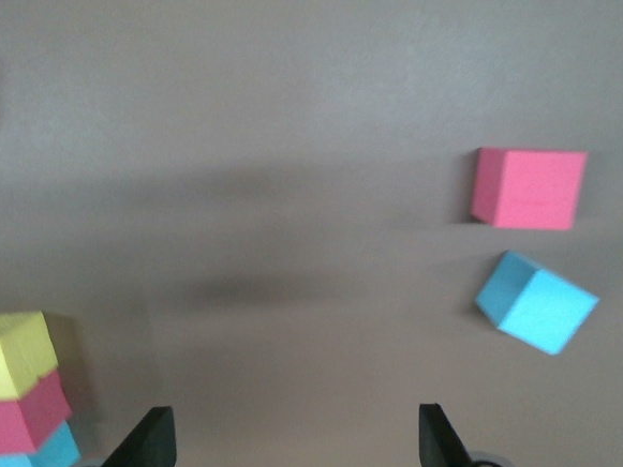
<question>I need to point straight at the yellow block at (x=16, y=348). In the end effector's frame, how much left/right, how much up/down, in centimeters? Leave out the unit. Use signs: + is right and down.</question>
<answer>[-28.3, 5.3]</answer>
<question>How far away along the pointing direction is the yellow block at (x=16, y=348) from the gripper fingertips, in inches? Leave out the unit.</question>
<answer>9.0</answer>
